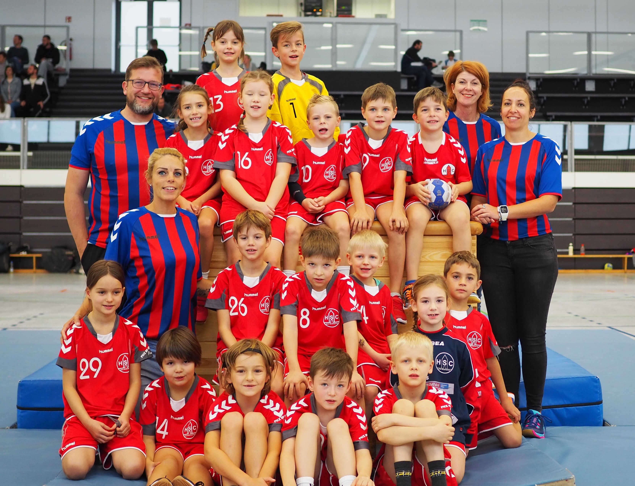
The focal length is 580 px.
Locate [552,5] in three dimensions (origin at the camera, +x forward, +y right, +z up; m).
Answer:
(16.36, 6.65, 6.74)

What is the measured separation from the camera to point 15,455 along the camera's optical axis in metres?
3.06

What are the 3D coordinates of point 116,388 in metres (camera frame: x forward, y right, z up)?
(2.87, -1.00, -0.72)

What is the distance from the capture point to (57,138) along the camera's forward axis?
38.9 feet

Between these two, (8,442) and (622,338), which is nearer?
(8,442)

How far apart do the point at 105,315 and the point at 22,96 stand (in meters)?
13.0

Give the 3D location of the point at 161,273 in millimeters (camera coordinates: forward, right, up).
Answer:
(3127, -843, -164)

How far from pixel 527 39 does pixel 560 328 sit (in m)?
10.5

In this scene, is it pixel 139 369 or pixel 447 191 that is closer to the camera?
pixel 139 369

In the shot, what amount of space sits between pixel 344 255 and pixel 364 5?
1260 cm

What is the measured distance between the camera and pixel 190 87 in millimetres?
3662

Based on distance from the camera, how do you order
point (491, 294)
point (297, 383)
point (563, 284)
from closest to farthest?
1. point (297, 383)
2. point (491, 294)
3. point (563, 284)

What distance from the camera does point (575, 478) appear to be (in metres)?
2.74

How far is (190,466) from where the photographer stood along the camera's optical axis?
2.69 meters

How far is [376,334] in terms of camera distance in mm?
3168

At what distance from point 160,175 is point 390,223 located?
1367 mm

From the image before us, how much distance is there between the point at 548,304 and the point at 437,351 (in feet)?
2.84

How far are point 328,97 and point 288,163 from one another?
51cm

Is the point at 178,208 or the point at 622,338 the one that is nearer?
the point at 178,208

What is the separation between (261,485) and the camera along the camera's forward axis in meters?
2.42

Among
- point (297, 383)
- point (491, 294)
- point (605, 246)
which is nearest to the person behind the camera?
point (297, 383)

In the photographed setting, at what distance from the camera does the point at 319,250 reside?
299 centimetres

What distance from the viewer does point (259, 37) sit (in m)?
13.3
